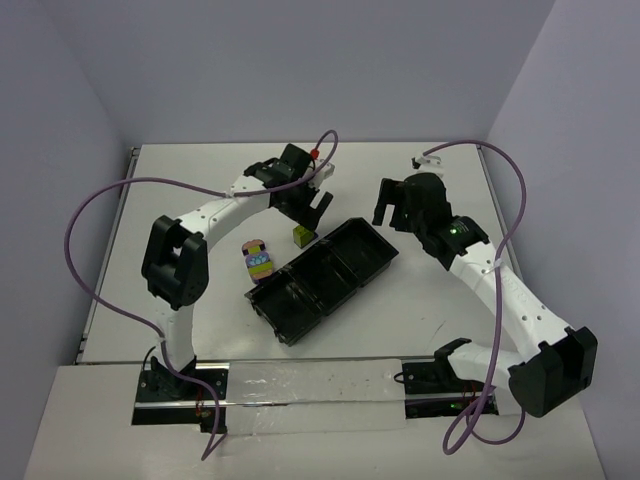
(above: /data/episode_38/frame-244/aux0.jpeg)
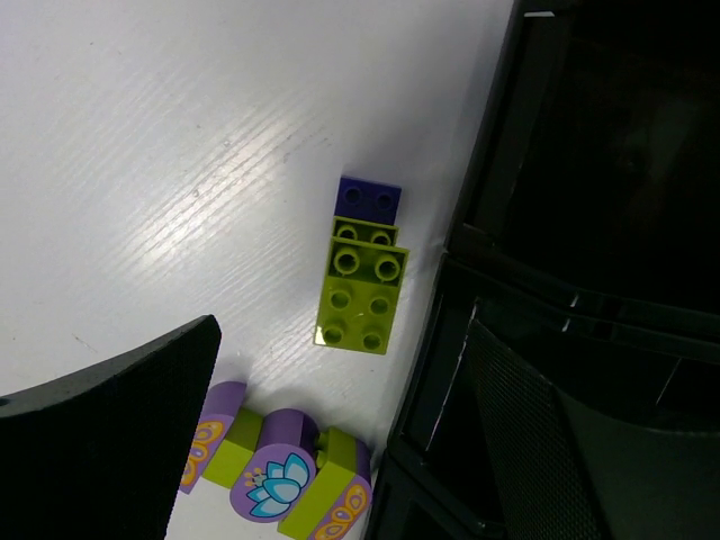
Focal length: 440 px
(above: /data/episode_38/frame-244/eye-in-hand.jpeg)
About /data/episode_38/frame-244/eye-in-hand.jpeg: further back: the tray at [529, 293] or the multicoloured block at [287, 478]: the multicoloured block
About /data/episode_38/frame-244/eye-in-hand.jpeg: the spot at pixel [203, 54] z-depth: 21cm
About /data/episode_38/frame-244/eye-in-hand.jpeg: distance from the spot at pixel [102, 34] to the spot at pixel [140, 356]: 18cm
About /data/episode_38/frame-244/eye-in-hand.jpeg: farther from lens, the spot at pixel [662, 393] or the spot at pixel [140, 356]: the spot at pixel [662, 393]
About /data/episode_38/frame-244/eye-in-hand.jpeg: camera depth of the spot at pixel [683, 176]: 22cm
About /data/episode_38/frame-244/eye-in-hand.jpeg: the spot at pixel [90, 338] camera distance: 26cm
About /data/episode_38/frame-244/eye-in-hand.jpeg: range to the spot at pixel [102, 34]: 20cm
